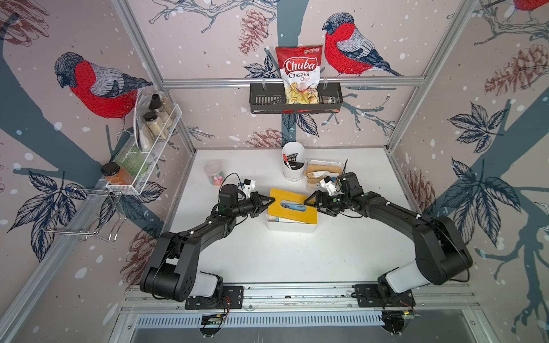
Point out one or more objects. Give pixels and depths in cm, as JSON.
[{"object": "white pen holder cup", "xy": [293, 153], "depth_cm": 105.3}]
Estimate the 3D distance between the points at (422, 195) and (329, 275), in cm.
60.6
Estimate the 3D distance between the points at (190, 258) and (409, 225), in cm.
50.8
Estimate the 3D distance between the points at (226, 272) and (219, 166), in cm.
47.3
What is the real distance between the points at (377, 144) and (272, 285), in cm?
98.1
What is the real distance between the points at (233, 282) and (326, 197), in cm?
48.2
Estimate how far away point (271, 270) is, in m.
0.81
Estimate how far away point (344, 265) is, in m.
0.83
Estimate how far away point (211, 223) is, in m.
0.60
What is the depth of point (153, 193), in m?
0.93
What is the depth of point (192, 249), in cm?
45.3
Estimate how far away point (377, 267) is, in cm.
81.8
